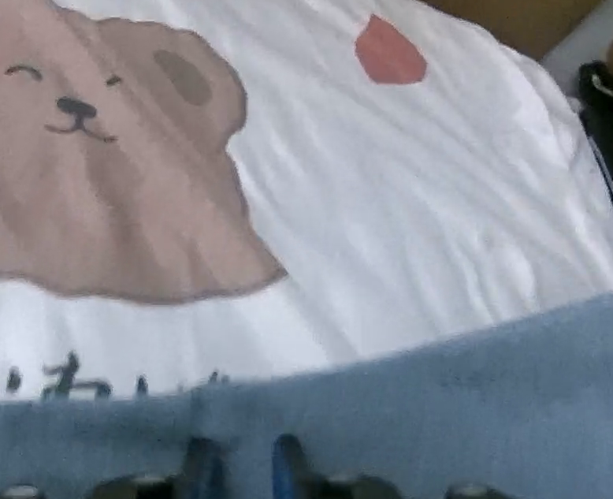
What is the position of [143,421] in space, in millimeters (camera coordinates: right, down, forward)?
(-41, 43, 139)

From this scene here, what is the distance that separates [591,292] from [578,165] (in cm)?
13.2

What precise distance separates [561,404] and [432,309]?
0.095 meters

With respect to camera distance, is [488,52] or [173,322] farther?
[488,52]

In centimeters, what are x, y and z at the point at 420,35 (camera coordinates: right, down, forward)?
(8.7, -16.1, 41.9)

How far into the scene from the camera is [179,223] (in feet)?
0.699

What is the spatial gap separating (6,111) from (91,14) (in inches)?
3.36

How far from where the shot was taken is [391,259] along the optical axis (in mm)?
260

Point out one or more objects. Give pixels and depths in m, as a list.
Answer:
- bed (365, 168): 0.290 m

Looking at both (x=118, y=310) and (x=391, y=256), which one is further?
(x=391, y=256)

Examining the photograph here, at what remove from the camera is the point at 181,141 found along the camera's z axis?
9.38 inches

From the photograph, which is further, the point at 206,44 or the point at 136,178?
the point at 206,44

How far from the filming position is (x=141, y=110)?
9.33 inches

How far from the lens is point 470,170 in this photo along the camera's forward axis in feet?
1.133

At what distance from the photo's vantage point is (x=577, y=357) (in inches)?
6.67

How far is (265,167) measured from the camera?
254 mm

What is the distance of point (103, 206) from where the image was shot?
7.89 inches

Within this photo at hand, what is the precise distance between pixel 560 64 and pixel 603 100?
3.34 inches
